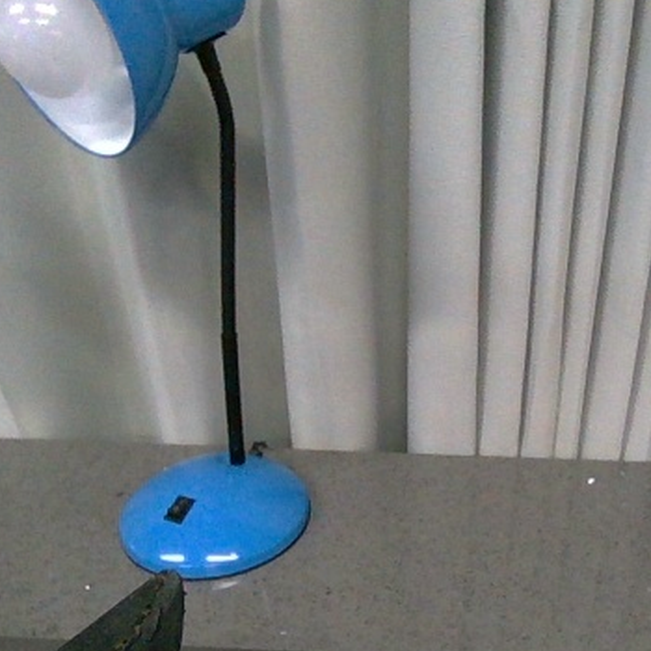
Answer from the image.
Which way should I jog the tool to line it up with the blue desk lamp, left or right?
left
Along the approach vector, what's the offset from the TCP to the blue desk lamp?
32.4 cm
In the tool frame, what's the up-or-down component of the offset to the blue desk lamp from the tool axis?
up 5.4 cm
